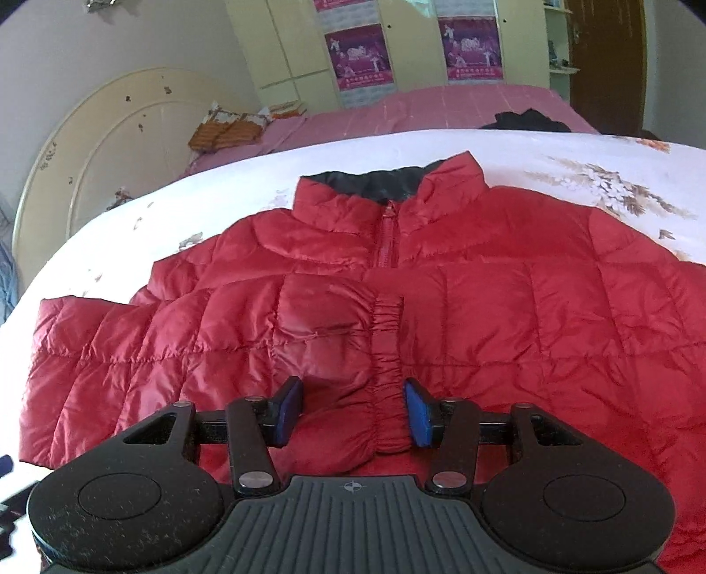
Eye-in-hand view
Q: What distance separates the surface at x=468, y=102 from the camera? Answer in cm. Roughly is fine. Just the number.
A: 121
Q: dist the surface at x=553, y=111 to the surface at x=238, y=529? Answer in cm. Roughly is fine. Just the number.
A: 152
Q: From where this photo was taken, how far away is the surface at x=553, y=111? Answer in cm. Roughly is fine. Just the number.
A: 101
